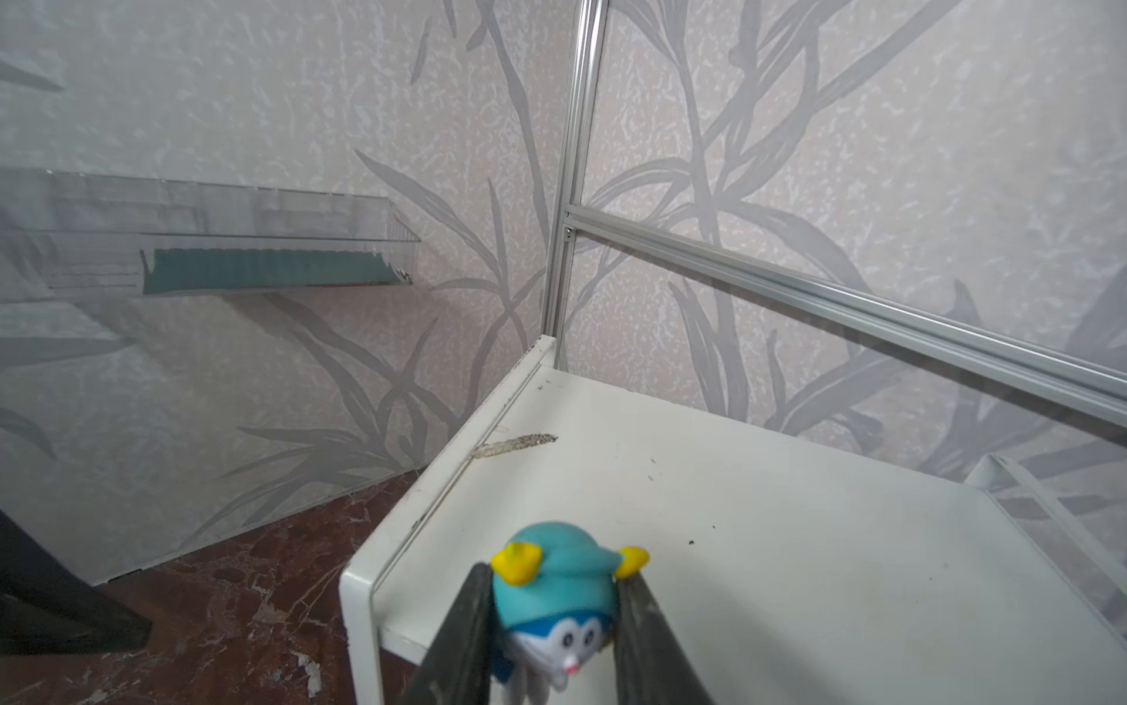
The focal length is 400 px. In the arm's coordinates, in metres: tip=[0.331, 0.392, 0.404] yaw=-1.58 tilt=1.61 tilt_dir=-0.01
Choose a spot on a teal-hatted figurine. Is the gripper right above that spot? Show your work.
Teal-hatted figurine: pixel (558, 580)
Going straight down, the gripper lands at: (544, 582)
Offset right in the image ≈ 0.001 m
Offset up in the image ≈ -0.007 m
Image right, in the arm's axes = (cos(yaw), sin(yaw)) = (cos(-1.58), sin(-1.58)) = (-0.009, -1.000)
Image up, in the arm's axes = (-sin(yaw), cos(yaw)) = (1.000, -0.009)
Move = offset right × image right + offset up × image up = 0.001 × (-0.009, -1.000) + (-0.007) × (1.000, -0.009) = (-0.007, -0.001) m
Target = tip + move = (0.331, 0.392) + (-0.007, -0.001) = (0.324, 0.391) m
Length of the move = √((-0.007)² + (-0.001)²) = 0.007 m
Lined up (within 0.02 m)? 0.007 < 0.02, so yes
